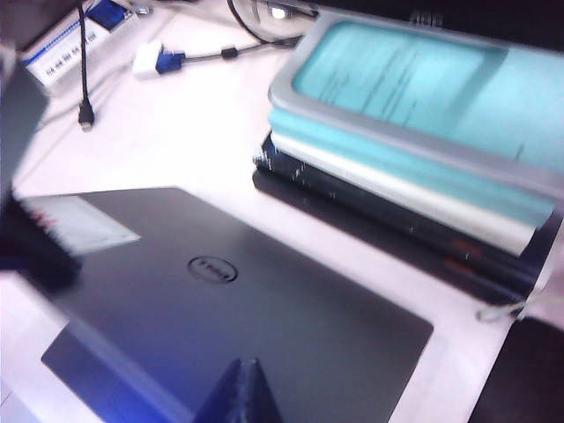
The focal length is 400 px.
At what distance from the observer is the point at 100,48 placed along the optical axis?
63.8 cm

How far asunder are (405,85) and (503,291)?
0.198 m

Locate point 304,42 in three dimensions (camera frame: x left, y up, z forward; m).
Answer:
(-0.018, 0.174, 0.417)

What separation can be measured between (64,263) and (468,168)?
0.291 m

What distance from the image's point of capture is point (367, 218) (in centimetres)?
38.9

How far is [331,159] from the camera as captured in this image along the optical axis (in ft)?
1.263

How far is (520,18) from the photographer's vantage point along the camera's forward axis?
0.239 meters

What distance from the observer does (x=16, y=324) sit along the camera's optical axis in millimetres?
455

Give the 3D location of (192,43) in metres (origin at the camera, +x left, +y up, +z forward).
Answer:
(0.144, 0.254, 0.615)

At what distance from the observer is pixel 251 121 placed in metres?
0.518

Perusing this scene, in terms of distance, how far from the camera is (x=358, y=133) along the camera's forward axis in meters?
0.350

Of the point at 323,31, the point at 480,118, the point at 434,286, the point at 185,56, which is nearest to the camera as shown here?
the point at 480,118

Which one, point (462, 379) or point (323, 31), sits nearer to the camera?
point (462, 379)

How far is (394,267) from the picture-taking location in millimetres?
391

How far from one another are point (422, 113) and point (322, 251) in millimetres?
165

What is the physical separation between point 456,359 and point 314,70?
0.296m

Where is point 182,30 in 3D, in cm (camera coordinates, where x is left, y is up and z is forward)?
(16.4, 28.3, 63.5)

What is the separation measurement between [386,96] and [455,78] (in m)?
0.060

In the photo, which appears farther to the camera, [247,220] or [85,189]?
[85,189]

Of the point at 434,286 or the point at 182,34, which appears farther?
the point at 182,34

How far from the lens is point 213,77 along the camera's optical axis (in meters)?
0.571

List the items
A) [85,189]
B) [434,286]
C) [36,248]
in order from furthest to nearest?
1. [85,189]
2. [434,286]
3. [36,248]

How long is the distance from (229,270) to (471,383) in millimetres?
222
